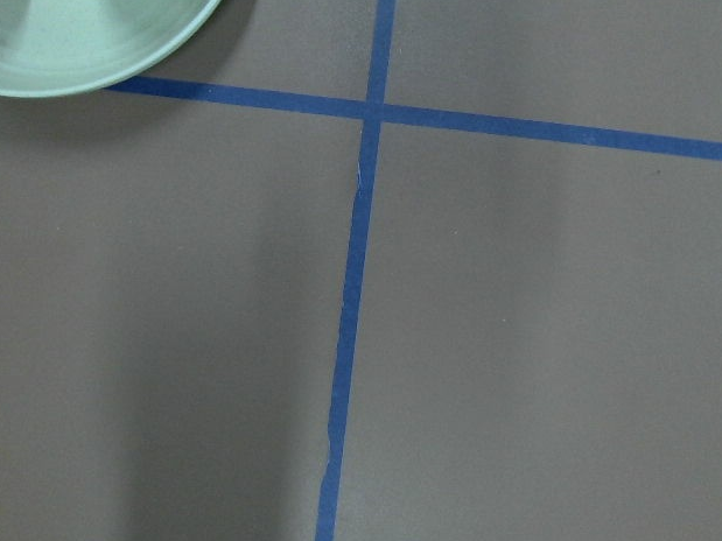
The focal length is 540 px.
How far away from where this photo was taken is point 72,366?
299 mm

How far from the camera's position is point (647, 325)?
30.4 centimetres

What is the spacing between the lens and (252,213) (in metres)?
0.302

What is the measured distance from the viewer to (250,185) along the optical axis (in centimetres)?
30.2

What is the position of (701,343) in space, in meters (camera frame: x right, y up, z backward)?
(0.195, -0.042, -0.305)

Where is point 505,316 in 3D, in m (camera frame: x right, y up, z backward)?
(0.082, -0.026, -0.303)

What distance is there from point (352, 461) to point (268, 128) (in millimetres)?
192

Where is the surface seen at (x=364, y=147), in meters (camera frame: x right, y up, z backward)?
(0.002, 0.069, -0.303)

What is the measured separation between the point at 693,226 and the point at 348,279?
199 millimetres

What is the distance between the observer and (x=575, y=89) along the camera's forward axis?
0.305 m

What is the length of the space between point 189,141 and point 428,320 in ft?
0.548

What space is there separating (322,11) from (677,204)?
0.753ft

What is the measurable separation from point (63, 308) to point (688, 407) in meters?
0.357

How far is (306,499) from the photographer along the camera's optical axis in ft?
0.986

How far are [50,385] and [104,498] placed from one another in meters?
0.069

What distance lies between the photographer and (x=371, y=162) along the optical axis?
30.3 centimetres

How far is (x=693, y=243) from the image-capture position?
1.001ft

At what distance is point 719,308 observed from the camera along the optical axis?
305mm
